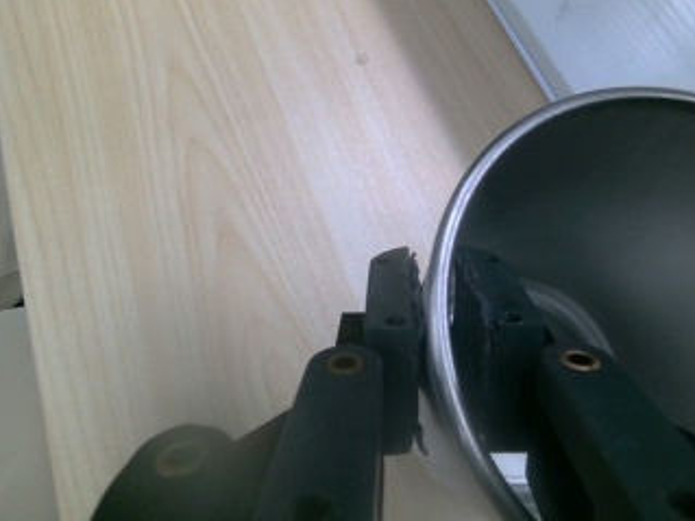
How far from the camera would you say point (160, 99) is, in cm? about 20.6 cm
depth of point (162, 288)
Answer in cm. about 17.6 cm
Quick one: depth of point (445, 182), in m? about 0.190 m
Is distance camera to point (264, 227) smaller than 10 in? yes
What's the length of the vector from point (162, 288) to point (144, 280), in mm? about 8 mm
